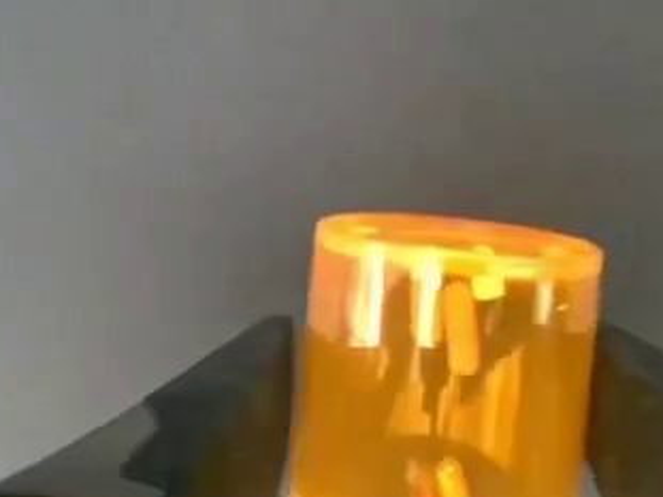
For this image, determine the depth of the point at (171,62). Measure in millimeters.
117 millimeters.
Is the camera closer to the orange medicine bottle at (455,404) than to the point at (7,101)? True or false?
True.
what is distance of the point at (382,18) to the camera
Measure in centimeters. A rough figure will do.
11 centimeters.
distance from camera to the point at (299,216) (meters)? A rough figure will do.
0.12 meters.
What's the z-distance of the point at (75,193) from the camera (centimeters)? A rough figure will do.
12 centimeters.
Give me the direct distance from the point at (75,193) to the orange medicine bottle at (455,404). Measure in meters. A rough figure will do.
0.08 meters.
